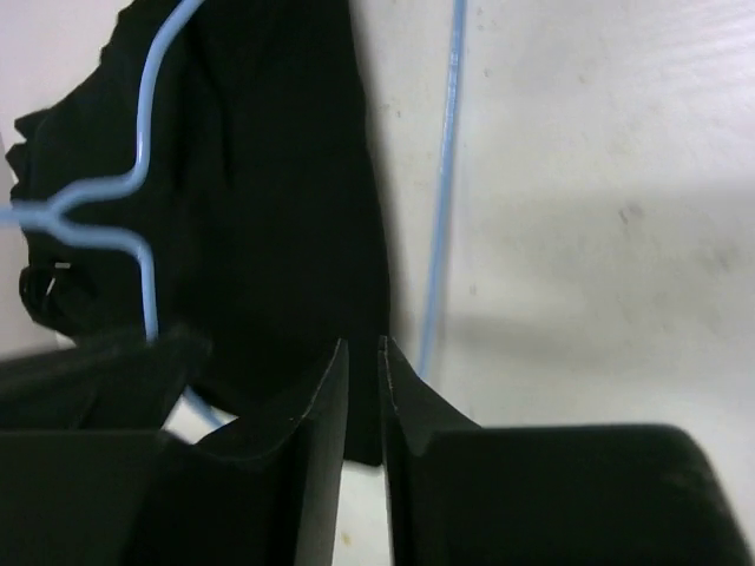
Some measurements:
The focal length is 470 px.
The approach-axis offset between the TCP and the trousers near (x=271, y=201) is 10 cm.
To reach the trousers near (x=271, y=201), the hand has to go left.
